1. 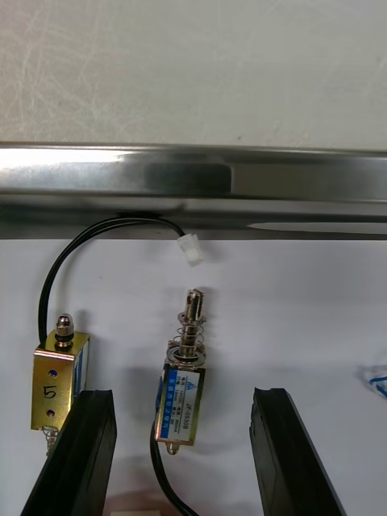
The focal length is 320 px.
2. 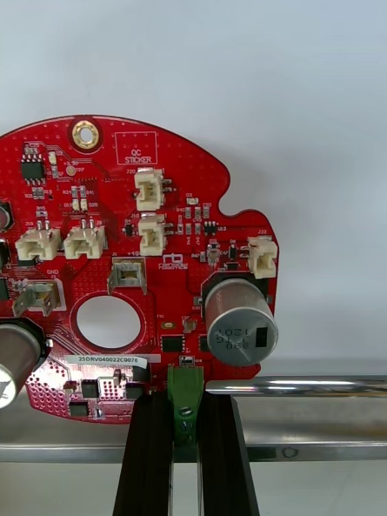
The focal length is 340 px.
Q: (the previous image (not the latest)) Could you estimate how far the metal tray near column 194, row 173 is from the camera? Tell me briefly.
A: Somewhere near 7.6 cm.
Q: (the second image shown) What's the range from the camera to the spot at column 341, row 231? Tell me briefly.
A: It's roughly 13.8 cm from the lens.
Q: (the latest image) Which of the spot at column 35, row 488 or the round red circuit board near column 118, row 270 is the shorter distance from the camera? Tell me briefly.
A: The round red circuit board near column 118, row 270, it seems.
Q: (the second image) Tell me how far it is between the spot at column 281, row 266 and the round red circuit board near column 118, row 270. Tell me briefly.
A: roughly 7.3 cm
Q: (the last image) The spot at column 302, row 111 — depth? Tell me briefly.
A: I'd estimate 11.4 cm.
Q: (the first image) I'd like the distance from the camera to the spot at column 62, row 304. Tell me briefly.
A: Roughly 11.2 cm from the viewpoint.
